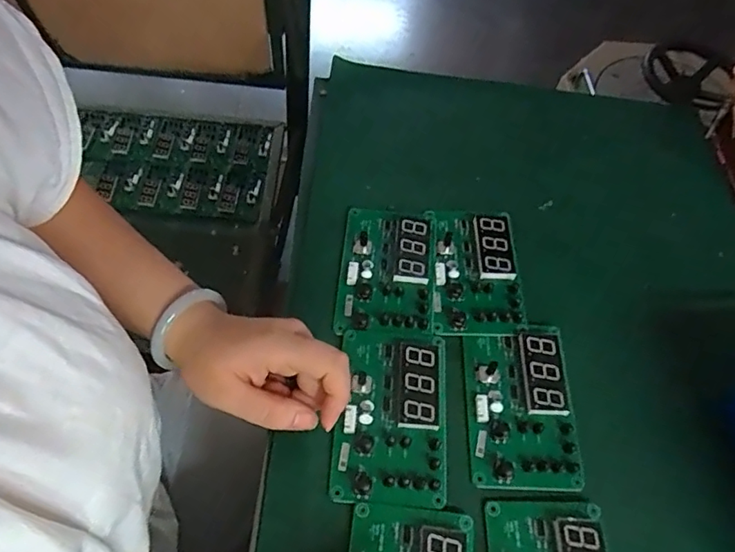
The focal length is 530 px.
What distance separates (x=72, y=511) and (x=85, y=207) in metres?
0.23

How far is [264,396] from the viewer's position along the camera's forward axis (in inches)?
12.80

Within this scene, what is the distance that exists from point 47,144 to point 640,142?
1.687 feet

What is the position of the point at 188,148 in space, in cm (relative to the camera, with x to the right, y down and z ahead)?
(-36.8, -26.3, 109.9)

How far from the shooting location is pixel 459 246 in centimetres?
45.9

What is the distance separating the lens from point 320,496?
34.9 centimetres

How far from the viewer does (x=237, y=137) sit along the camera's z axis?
1.12 m

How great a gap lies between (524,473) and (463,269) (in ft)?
0.53

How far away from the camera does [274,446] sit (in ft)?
1.20

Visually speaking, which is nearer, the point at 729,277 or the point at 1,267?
the point at 1,267

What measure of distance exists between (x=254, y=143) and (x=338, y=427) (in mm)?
873

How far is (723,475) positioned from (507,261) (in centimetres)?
21.7

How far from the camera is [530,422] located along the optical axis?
14.82 inches

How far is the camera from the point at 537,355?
395mm

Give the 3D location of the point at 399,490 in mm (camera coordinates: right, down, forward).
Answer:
(21, 140, 347)

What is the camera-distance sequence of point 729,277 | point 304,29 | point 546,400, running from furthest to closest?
1. point 304,29
2. point 729,277
3. point 546,400

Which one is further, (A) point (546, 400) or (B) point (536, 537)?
(A) point (546, 400)

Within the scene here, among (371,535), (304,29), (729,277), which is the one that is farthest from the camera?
(304,29)

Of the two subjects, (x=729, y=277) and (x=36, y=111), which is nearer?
(x=36, y=111)

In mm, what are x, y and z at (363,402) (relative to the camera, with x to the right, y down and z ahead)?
(-3, 89, 374)

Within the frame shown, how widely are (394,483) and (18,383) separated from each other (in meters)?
0.23

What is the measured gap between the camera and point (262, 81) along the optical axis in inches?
41.60

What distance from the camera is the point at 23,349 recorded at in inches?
9.14
